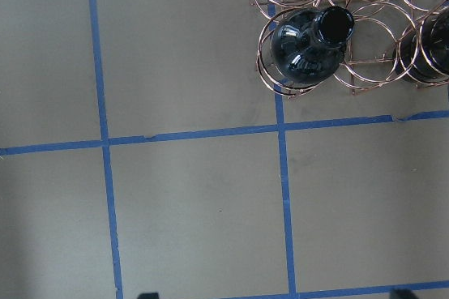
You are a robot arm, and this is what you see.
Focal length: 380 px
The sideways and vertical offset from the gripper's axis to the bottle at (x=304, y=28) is 41 millimeters right and 154 millimeters up.
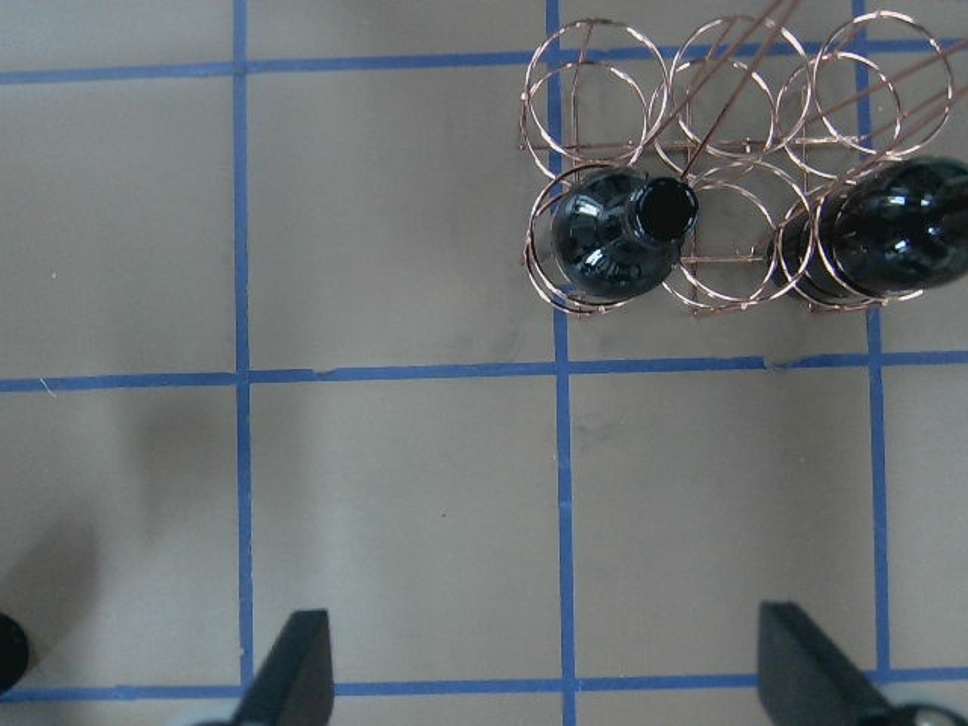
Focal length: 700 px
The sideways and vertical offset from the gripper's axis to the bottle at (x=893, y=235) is 202 millimeters right and 101 millimeters up.
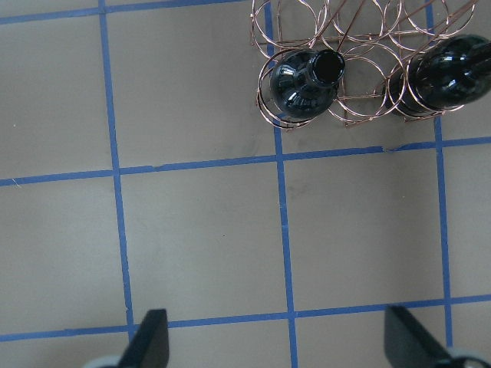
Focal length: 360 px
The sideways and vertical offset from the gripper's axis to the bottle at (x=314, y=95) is 53 millimeters right and 122 millimeters up.
